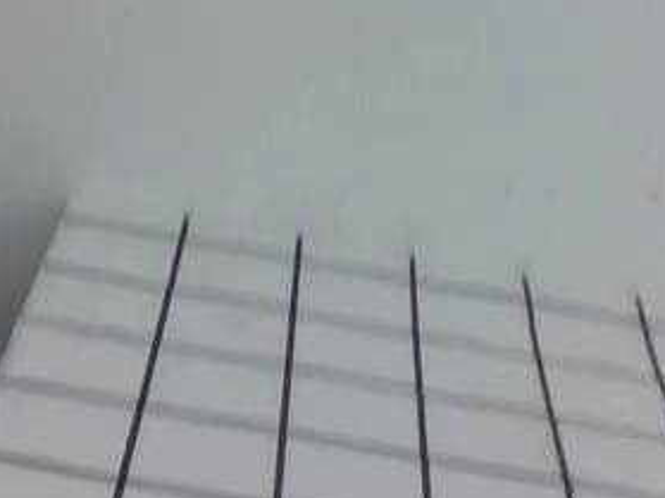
- From where this photo was taken, how far away is the spot at pixel [196, 475]? Measure in centimeters. Just the number.
= 47.3
- hey which is further back, the spot at pixel [184, 148] or the spot at pixel [504, 468]
= spot at pixel [184, 148]
- how far between the spot at pixel [616, 468] and the spot at pixel [268, 427]
Measure in centimeters. Just the number.
= 12.5
- Estimate the camera's range to the spot at pixel [268, 427]. Measure in centimeters. Just the number.
= 50.4
- Please tell me the depth of the spot at pixel [115, 341] as seen from the camera. Measure in centimeters. Just the number.
= 53.3
- how far away is the spot at pixel [53, 430] from the camera in this shot
Measure in centimeters. Just the number.
= 48.0
- Let me know the depth of the spot at pixel [616, 468]. Measure in centimeters. Just the number.
= 52.1
